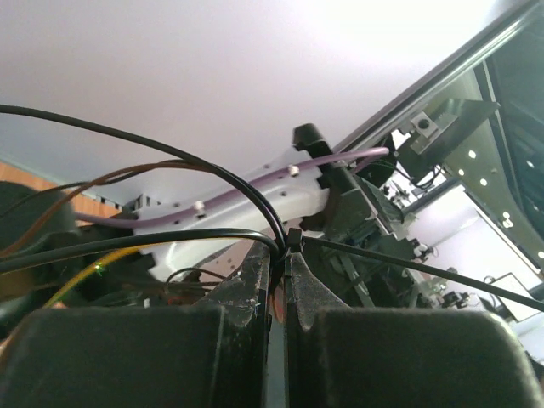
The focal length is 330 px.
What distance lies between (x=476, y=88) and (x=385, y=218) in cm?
421.8

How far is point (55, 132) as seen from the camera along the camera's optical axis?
582mm

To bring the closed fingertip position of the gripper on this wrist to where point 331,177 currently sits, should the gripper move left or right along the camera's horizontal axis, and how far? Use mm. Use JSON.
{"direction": "right", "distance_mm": 56}

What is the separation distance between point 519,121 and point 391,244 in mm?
2803

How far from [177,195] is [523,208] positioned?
539.8 cm

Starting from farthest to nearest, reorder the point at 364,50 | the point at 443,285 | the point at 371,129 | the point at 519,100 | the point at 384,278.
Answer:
the point at 519,100
the point at 384,278
the point at 443,285
the point at 371,129
the point at 364,50

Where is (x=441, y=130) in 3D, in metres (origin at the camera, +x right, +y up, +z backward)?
(0.370, 0.173, -0.743)

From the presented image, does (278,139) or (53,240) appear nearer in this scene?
(53,240)

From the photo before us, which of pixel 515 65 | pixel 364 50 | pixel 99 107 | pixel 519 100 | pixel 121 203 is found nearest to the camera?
pixel 99 107

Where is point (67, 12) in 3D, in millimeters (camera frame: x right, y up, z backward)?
(-301, 280, -471)

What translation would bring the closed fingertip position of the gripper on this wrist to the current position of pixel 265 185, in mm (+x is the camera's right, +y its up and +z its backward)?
(-11, 39, -178)

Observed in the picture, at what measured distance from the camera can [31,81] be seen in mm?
515

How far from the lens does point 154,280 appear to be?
11.03 inches

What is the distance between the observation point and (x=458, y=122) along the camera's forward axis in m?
0.704

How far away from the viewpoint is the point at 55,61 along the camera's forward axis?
1.663 feet

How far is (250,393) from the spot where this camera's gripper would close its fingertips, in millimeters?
89

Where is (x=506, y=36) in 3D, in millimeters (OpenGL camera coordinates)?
(473, 353, -678)

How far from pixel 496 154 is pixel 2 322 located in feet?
17.738

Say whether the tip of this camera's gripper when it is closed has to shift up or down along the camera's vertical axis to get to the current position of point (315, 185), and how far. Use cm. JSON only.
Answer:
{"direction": "up", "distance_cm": 4.0}

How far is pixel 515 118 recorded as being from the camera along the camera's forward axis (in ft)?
13.569

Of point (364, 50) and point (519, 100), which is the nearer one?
point (364, 50)

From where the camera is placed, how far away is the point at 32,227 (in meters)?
0.194

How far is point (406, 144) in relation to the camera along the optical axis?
831 millimetres

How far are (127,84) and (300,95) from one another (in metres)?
0.326

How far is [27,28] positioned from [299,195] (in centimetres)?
47.2

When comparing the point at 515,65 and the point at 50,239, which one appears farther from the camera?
the point at 515,65

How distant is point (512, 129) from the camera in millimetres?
4285
